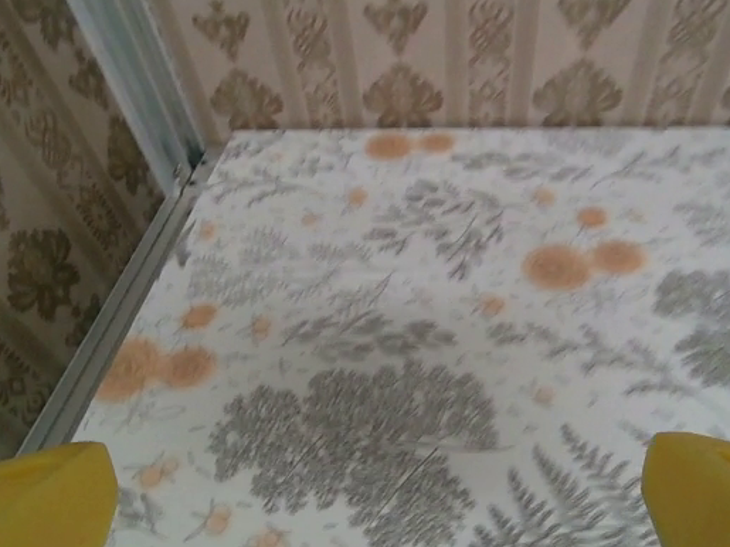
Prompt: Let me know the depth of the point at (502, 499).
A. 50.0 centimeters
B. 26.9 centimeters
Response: B

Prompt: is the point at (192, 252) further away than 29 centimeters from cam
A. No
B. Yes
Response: B

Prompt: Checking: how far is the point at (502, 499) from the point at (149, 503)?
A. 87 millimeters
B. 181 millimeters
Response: B

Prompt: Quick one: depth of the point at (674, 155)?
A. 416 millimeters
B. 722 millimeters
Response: A

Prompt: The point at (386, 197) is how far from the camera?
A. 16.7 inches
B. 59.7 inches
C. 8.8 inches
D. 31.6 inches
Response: A

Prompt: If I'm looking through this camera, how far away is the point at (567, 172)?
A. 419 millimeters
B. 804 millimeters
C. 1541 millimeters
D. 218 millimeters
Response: A

